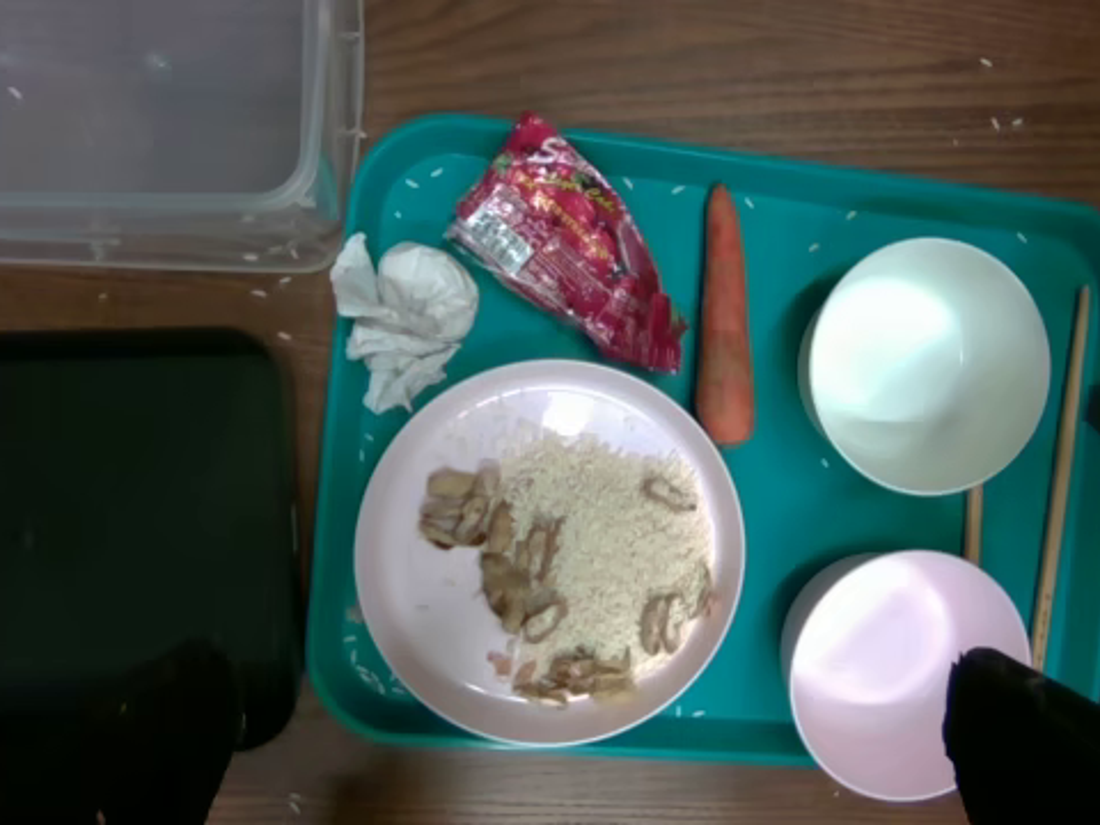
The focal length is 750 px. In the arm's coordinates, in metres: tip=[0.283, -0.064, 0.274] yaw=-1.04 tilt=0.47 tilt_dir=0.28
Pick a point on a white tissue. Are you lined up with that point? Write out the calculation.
White tissue: pixel (406, 305)
Where the gripper would land: (524, 480)
Offset right in the picture ≈ -0.054 m
Offset up in the picture ≈ 0.080 m
Picture right, in the arm's axes = (cos(yaw), sin(yaw)) = (cos(-1.04), sin(-1.04)) = (0.506, -0.862)
Picture up, in the arm's axes = (-sin(yaw), cos(yaw)) = (0.862, 0.506)
Move = offset right * picture right + offset up * picture up = -0.054 * (0.506, -0.862) + 0.080 * (0.862, 0.506) = (0.042, 0.087) m
New position = tip + move = (0.283, -0.064) + (0.042, 0.087) = (0.325, 0.023) m
Length of the move = sqrt(0.042^2 + 0.087^2) = 0.097 m
Lined up (within 0.02 m)? 0.097 >= 0.02, so no
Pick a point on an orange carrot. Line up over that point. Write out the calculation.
Orange carrot: pixel (723, 379)
Where the gripper would land: (524, 480)
Offset right in the picture ≈ 0.094 m
Offset up in the picture ≈ 0.049 m
Picture right, in the arm's axes = (cos(yaw), sin(yaw)) = (cos(-1.04), sin(-1.04)) = (0.506, -0.862)
Picture up, in the arm's axes = (-sin(yaw), cos(yaw)) = (0.862, 0.506)
Move = offset right * picture right + offset up * picture up = 0.094 * (0.506, -0.862) + 0.049 * (0.862, 0.506) = (0.090, -0.056) m
New position = tip + move = (0.283, -0.064) + (0.090, -0.056) = (0.373, -0.120) m
Length of the move = sqrt(0.090^2 + (-0.056)^2) = 0.106 m
Already lined up (within 0.02 m)? 0.106 >= 0.02, so no
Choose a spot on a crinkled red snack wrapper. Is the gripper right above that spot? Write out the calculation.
Crinkled red snack wrapper: pixel (544, 225)
Where the gripper would land: (524, 480)
Offset right in the picture ≈ 0.009 m
Offset up in the picture ≈ 0.121 m
Picture right, in the arm's axes = (cos(yaw), sin(yaw)) = (cos(-1.04), sin(-1.04)) = (0.506, -0.862)
Picture up, in the arm's axes = (-sin(yaw), cos(yaw)) = (0.862, 0.506)
Move = offset right * picture right + offset up * picture up = 0.009 * (0.506, -0.862) + 0.121 * (0.862, 0.506) = (0.109, 0.053) m
New position = tip + move = (0.283, -0.064) + (0.109, 0.053) = (0.392, -0.011) m
Length of the move = sqrt(0.109^2 + 0.053^2) = 0.121 m
Lined up (within 0.02 m)? 0.121 >= 0.02, so no
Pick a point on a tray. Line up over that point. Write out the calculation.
Tray: pixel (826, 214)
Where the gripper would land: (524, 480)
Offset right in the picture ≈ 0.156 m
Offset up in the picture ≈ 0.137 m
Picture right, in the arm's axes = (cos(yaw), sin(yaw)) = (cos(-1.04), sin(-1.04)) = (0.506, -0.862)
Picture up, in the arm's axes = (-sin(yaw), cos(yaw)) = (0.862, 0.506)
Move = offset right * picture right + offset up * picture up = 0.156 * (0.506, -0.862) + 0.137 * (0.862, 0.506) = (0.197, -0.065) m
New position = tip + move = (0.283, -0.064) + (0.197, -0.065) = (0.480, -0.129) m
Length of the move = sqrt(0.197^2 + (-0.065)^2) = 0.207 m
Already lined up (within 0.02 m)? 0.207 >= 0.02, so no
